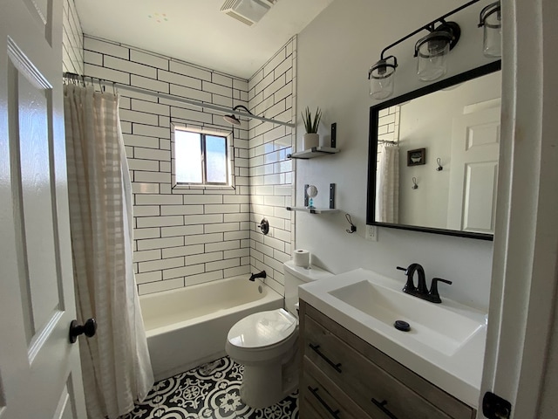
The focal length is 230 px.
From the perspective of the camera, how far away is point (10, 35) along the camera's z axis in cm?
45

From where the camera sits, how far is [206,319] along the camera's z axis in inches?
71.6

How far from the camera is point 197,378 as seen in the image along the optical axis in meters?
1.72

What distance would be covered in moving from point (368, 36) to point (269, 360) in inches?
78.6

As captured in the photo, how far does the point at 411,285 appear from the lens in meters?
1.10

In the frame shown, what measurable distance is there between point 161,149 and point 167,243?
3.04 ft

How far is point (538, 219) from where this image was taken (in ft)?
1.11

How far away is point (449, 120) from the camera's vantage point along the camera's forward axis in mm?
1032

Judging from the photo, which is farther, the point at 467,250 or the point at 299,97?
the point at 299,97

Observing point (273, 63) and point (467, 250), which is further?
point (273, 63)

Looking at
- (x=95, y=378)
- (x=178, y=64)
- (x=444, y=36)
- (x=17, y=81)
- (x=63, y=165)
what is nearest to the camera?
(x=17, y=81)

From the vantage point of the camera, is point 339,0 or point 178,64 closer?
point 339,0

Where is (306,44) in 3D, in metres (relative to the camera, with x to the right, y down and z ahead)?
(0.21, -1.28, 1.78)

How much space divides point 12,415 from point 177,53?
257cm

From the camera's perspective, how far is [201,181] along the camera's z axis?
2.51 metres

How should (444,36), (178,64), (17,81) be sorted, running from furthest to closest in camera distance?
1. (178,64)
2. (444,36)
3. (17,81)

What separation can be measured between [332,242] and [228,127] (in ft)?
5.72

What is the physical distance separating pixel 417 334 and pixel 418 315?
4.1 inches

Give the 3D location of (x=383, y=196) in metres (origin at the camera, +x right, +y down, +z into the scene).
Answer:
(0.59, -0.07, 1.30)

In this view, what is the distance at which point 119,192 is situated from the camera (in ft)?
4.53

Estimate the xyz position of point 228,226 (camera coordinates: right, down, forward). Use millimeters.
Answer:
(-573, 194, 2623)

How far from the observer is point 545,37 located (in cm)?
32

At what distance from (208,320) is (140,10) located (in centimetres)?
234
